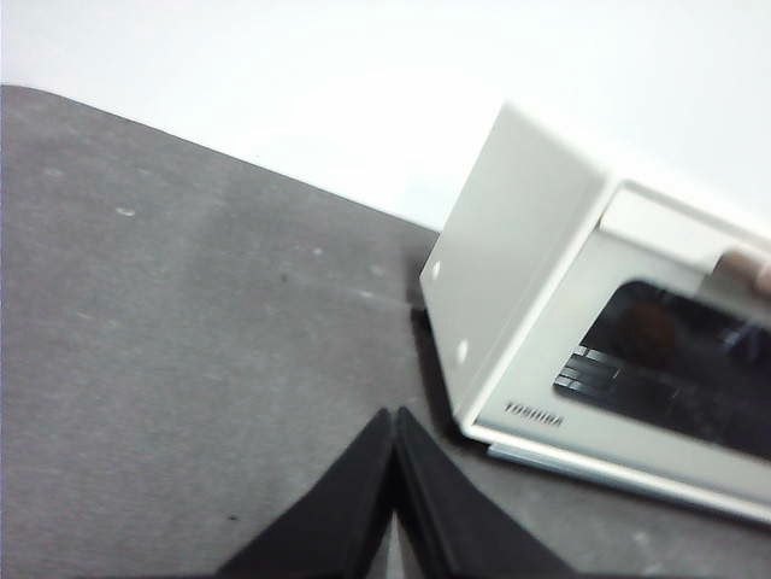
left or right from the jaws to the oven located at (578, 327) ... right
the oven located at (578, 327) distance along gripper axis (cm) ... 18.3
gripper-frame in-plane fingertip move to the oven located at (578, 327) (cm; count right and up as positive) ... (10.5, -6.0)
